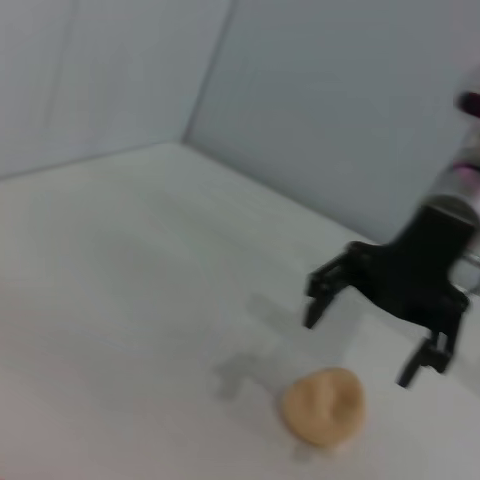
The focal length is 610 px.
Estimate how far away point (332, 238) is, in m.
0.875
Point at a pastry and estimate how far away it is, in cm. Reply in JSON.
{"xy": [324, 405], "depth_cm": 44.0}
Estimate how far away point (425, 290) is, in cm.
42.5
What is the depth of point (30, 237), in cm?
56.2
